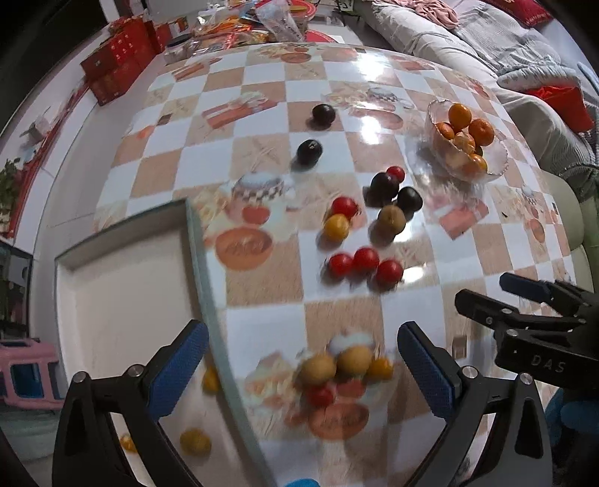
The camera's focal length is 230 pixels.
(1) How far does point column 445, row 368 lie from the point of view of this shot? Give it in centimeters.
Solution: ~6.7 centimeters.
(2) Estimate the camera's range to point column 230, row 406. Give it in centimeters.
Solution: ~12.7 centimeters.
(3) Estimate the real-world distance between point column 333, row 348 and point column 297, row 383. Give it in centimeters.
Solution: ~4.2 centimeters.
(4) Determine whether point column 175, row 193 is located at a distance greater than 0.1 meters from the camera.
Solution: Yes.
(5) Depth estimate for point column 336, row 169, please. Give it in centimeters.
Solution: ~22.6 centimeters.
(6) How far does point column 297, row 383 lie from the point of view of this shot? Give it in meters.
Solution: ~0.169 meters.
